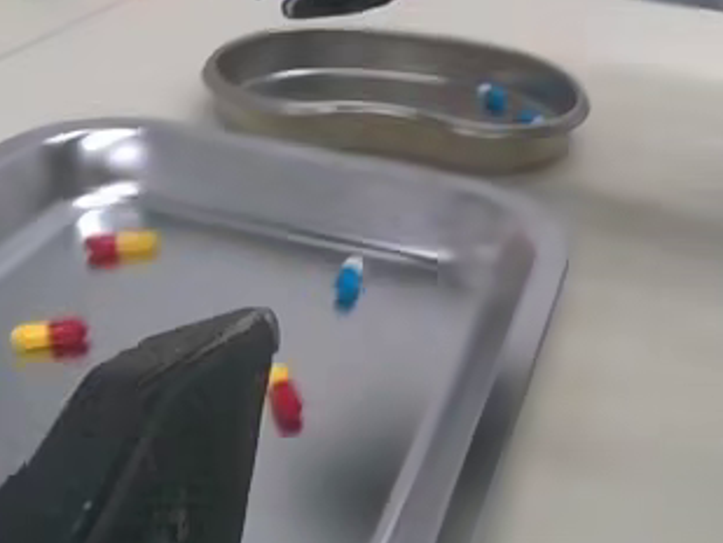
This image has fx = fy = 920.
[INFO] true distance the spot at pixel (562, 537) to the spot at pixel (211, 333): 16.8 cm
[INFO] the spot at pixel (111, 282) depth: 32.6 cm
[INFO] sensor-to-spot at pixel (143, 380) distance: 8.0 cm
[INFO] farther from lens, the spot at pixel (562, 537) or the spot at pixel (47, 527): The spot at pixel (562, 537)
[INFO] dist the spot at pixel (111, 282) to the spot at pixel (244, 492): 24.2 cm
[INFO] the spot at pixel (143, 380) to the spot at pixel (202, 431) straight line: 0.7 cm
[INFO] camera depth of the spot at pixel (202, 431): 8.3 cm
